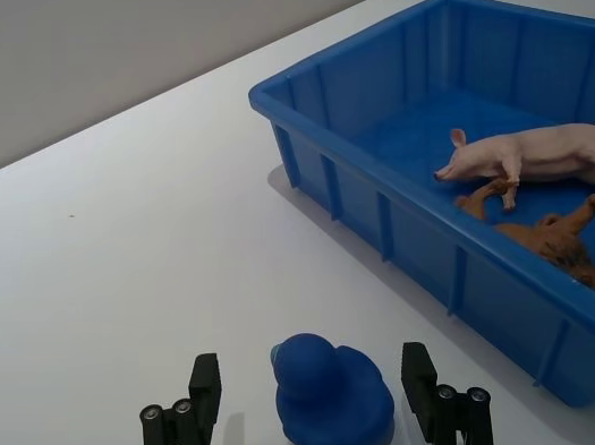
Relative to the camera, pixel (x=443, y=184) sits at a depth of 28.1 centimeters.
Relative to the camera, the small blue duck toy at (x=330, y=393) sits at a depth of 16.6 centimeters.
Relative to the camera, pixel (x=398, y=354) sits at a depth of 21.3 centimeters.
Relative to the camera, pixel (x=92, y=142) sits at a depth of 42.2 centimeters.
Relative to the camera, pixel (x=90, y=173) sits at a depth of 38.3 centimeters.
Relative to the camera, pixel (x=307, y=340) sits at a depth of 17.3 centimeters.
